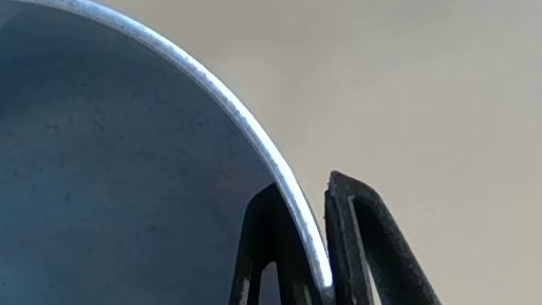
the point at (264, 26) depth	22.8 cm
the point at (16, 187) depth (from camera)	16.2 cm
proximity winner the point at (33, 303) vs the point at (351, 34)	the point at (33, 303)
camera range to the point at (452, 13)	21.6 cm
